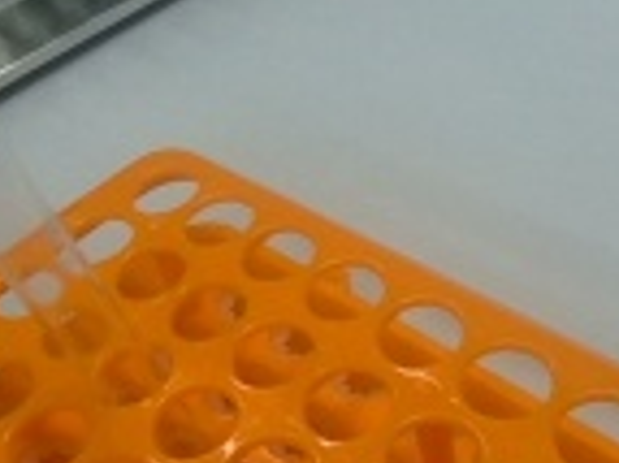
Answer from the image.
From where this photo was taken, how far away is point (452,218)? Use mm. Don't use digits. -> two hundred ninety-six millimetres
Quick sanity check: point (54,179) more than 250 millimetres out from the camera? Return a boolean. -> true
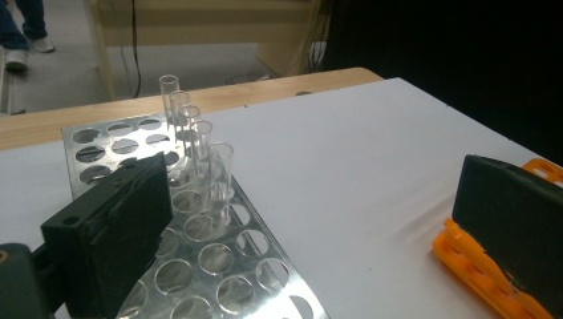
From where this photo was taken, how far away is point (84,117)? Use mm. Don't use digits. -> three hundred eighty-five millimetres
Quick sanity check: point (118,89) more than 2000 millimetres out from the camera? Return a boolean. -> false
